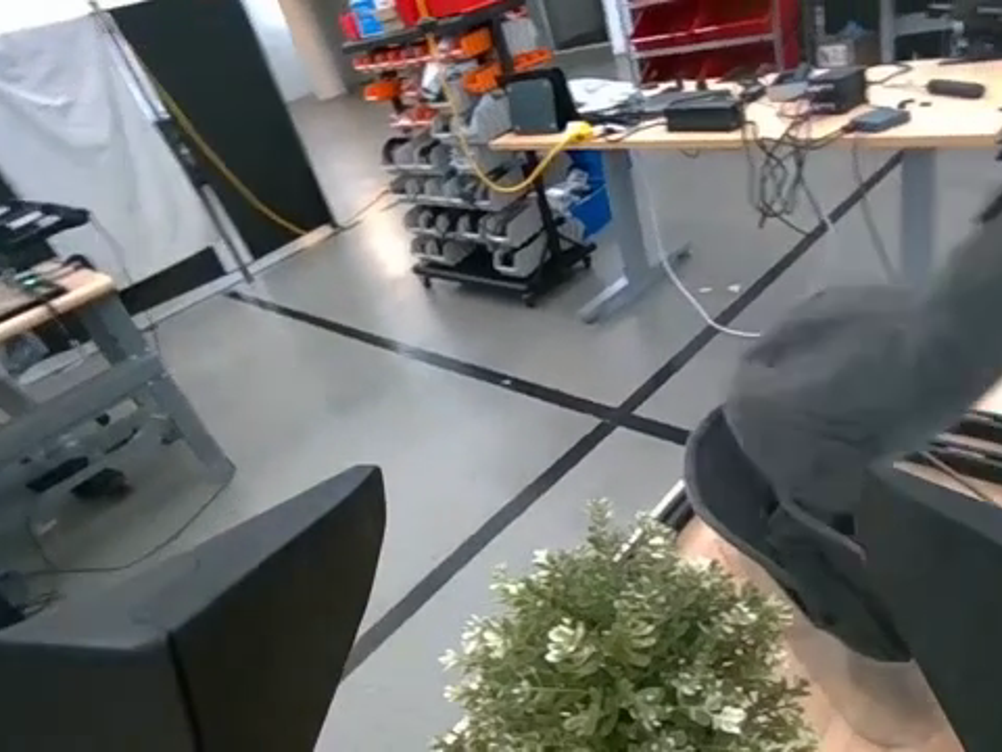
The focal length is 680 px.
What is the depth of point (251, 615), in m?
0.069
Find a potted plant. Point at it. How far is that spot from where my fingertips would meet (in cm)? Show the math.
Where the fingertips would meet: at (627, 500), depth ≈ 11.0 cm
Potted plant: at (627, 659), depth ≈ 33.2 cm
Ahead = object depth - fingertip depth = 33.2 - 11.0 = 22.2 cm
Right of the fingertips ≈ 2.1 cm
Down from the fingertips ≈ 11.7 cm
Distance = sqrt(ahead^2 + right^2 + down^2) = sqrt(22.2^2 + 2.1^2 + 11.7^2) = 25.2 cm
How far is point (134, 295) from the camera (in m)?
4.024
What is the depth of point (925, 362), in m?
0.349
